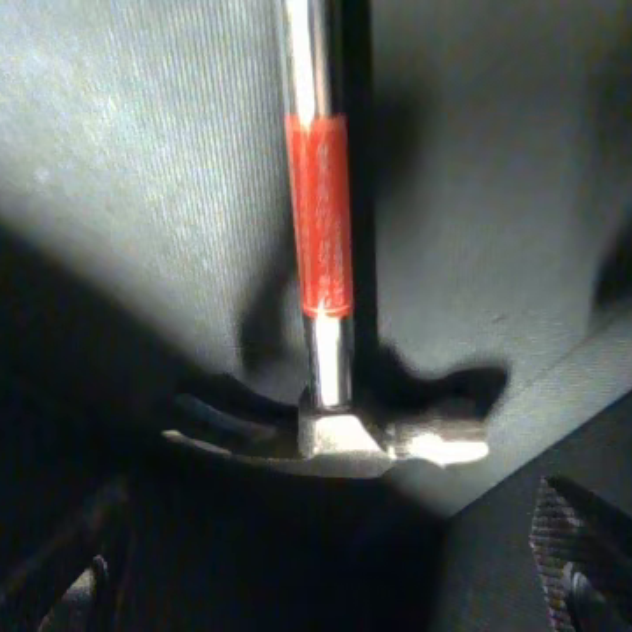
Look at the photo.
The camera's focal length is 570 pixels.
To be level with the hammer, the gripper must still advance 1.2 inches.
